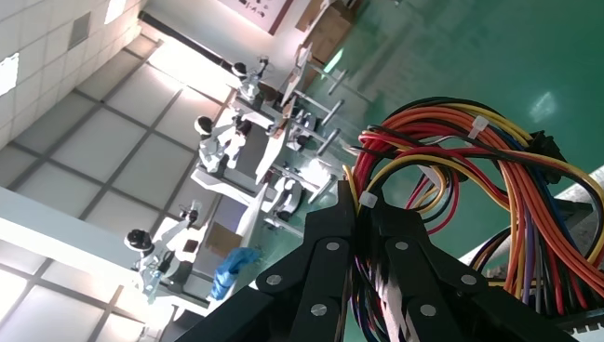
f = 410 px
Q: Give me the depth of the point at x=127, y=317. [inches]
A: 201.7 in.
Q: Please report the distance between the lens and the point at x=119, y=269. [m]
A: Estimated at 4.203 m.
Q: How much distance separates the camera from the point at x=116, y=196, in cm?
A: 591.3 cm, roughly.
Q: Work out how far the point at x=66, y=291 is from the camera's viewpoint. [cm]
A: The camera is 500.4 cm from the point at x=66, y=291.
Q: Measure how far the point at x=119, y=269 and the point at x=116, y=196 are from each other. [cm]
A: It's about 197.6 cm.
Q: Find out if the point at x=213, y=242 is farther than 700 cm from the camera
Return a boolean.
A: false
